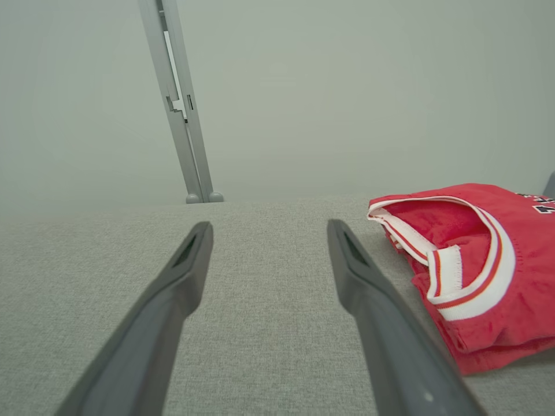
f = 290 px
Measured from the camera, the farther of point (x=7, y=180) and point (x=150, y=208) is point (x=7, y=180).
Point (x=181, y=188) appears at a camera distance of 0.788 m.
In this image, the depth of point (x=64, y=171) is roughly 0.757 m.
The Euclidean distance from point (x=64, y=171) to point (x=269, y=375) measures 0.841 m.
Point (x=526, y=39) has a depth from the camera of 0.626 m.
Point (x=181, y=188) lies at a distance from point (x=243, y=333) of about 0.625 m.
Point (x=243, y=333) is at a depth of 0.234 m.
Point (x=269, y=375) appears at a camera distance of 0.205 m.
